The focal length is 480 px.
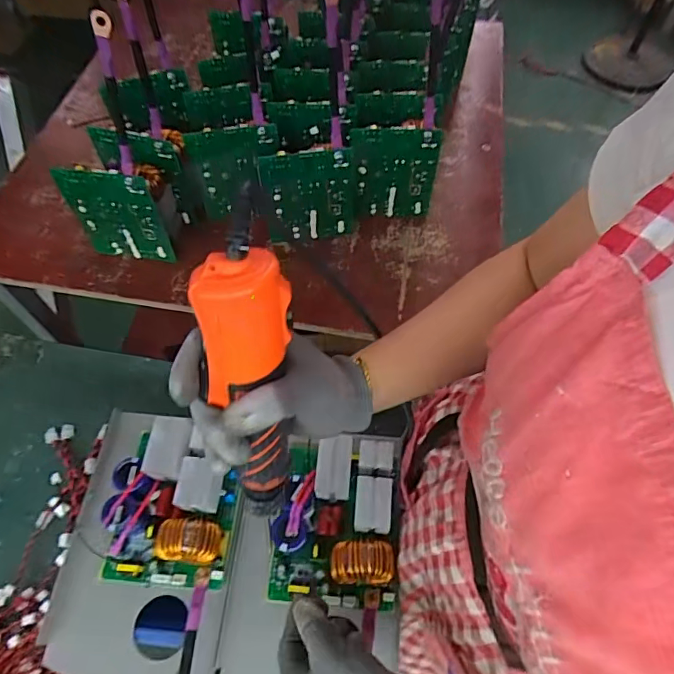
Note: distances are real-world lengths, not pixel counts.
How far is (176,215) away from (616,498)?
25.49 inches

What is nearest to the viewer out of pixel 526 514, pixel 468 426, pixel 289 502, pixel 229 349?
pixel 526 514

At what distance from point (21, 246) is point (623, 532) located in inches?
30.90

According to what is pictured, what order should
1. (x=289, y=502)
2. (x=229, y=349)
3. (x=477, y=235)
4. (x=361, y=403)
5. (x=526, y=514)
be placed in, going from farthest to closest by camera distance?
(x=477, y=235)
(x=289, y=502)
(x=361, y=403)
(x=229, y=349)
(x=526, y=514)

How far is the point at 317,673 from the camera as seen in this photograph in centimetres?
34.4

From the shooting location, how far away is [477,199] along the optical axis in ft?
2.50

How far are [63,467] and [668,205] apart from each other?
66.0cm

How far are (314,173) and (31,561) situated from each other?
0.57m

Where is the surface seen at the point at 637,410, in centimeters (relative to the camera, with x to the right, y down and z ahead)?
(12.1, 3.0, 19.3)

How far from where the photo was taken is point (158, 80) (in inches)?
25.32

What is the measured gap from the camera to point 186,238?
0.70 meters

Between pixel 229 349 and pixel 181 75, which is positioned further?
pixel 181 75

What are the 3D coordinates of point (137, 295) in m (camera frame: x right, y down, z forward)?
(-0.275, -0.058, 0.660)

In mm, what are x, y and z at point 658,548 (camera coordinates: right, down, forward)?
(115, 76, 172)

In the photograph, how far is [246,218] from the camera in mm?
726

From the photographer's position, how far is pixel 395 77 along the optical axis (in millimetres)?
698

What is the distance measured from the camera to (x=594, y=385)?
0.681 ft

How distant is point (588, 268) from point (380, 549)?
325 mm

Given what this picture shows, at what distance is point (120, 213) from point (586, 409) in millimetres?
593

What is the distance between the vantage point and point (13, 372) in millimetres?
655

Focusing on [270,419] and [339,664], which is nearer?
[270,419]

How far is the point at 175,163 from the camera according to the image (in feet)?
2.03
